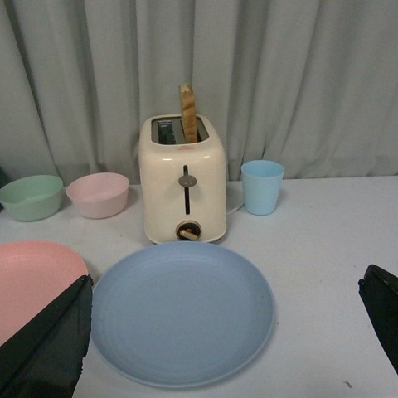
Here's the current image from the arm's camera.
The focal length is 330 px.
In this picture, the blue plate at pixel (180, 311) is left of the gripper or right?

Left.

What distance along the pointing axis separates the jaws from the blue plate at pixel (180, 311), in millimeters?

219 millimeters.

